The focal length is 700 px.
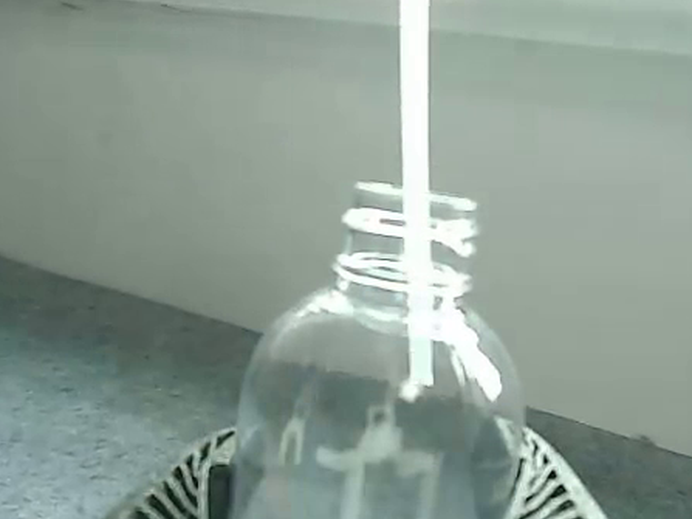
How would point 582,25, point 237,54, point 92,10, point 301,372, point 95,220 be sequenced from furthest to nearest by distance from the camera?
point 95,220
point 92,10
point 237,54
point 582,25
point 301,372

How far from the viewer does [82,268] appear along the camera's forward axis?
25.86 inches

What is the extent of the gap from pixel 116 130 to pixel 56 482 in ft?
1.08

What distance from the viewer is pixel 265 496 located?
0.11 metres

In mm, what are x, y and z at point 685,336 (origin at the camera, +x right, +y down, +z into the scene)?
(214, 49, 436)

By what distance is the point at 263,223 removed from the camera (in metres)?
0.56

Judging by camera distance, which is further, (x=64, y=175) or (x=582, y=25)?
(x=64, y=175)

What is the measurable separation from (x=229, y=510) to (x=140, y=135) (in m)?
0.52

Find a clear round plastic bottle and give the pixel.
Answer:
[372, 457]

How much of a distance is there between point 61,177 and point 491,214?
395mm

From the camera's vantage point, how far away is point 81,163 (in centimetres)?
62.7

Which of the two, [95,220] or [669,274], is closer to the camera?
[669,274]

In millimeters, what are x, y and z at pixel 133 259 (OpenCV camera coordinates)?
(-189, 0, 627)

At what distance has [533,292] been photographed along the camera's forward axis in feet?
1.55

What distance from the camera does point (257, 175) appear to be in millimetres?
550

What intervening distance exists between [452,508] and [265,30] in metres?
0.46

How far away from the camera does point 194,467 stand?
4.40 inches

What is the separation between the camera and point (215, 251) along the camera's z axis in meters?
0.58
